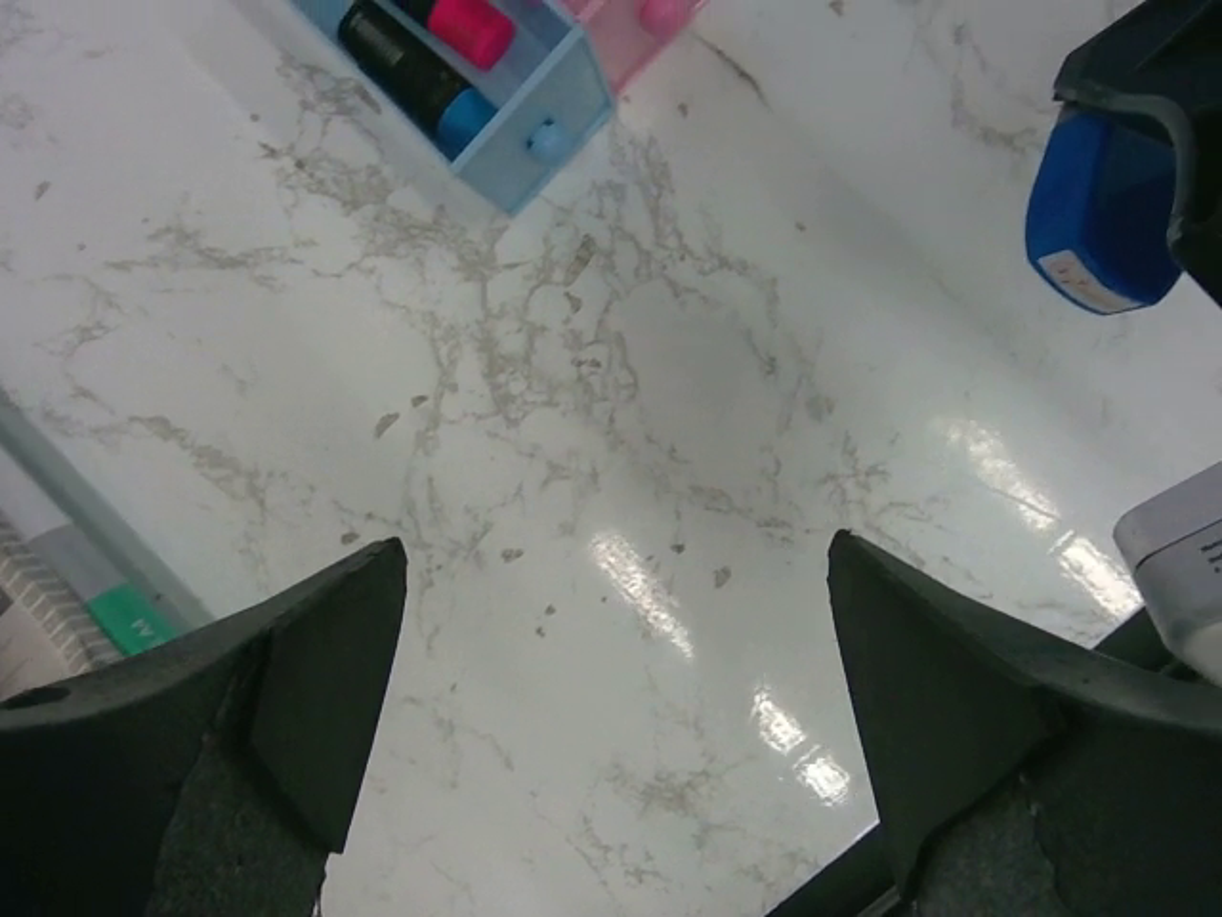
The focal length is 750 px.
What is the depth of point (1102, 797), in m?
0.064
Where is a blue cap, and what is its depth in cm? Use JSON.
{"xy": [468, 113], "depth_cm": 34.6}
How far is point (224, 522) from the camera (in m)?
0.391
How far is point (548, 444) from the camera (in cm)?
37.0
